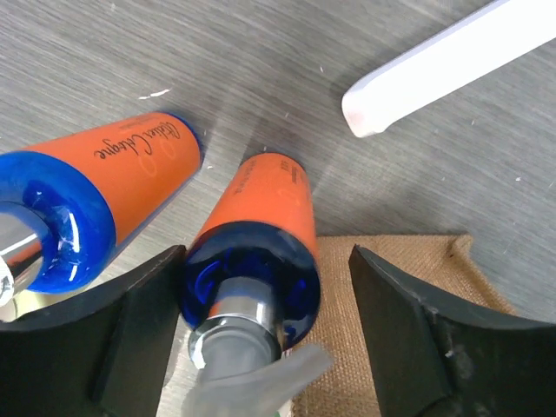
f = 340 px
| farther object (the spot at pixel (230, 367) | the spot at pixel (188, 74)) | spot at pixel (188, 74) |
| range the spot at pixel (442, 156) to the spot at pixel (312, 248) (mm) | 151 |
| the spot at pixel (230, 367) / the spot at pixel (12, 174) distance (mm) | 97 |
